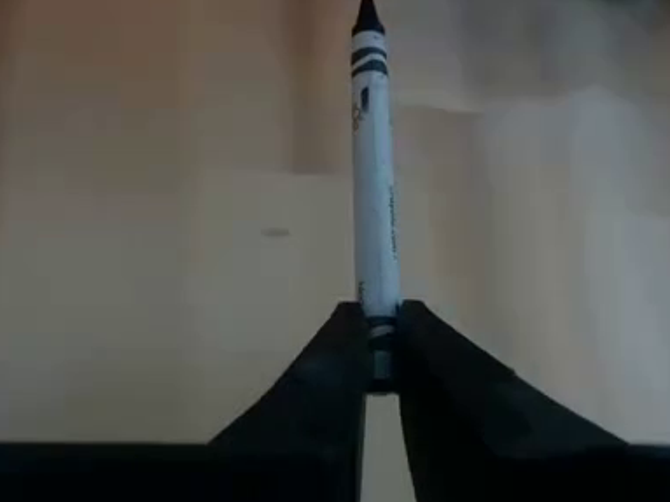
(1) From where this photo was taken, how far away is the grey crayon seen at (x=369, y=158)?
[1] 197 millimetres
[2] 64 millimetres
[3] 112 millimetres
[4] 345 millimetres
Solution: 3
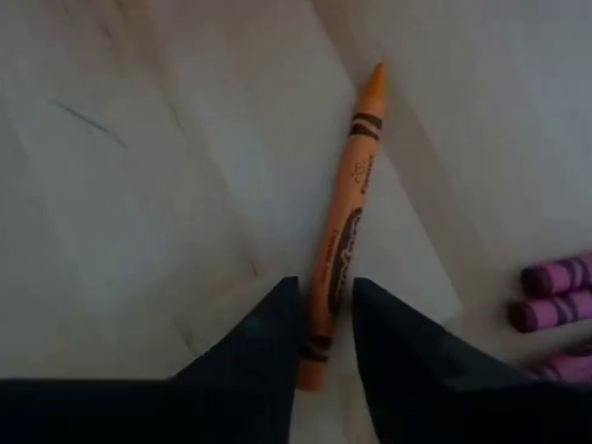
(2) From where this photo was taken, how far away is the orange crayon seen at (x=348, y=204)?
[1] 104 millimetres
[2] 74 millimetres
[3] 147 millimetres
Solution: 1
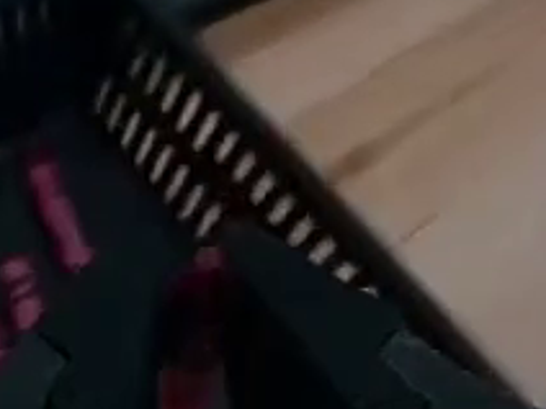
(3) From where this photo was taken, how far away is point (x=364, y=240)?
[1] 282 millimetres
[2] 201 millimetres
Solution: 2
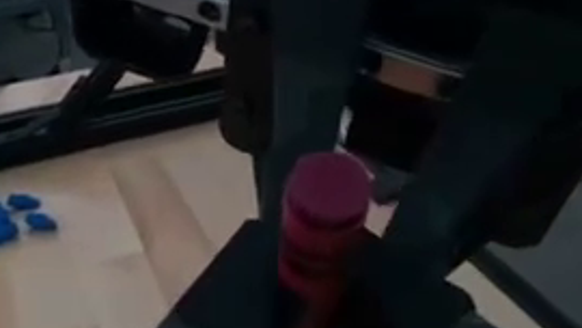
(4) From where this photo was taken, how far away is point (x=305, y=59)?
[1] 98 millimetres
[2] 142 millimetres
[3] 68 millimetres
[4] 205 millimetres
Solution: 2
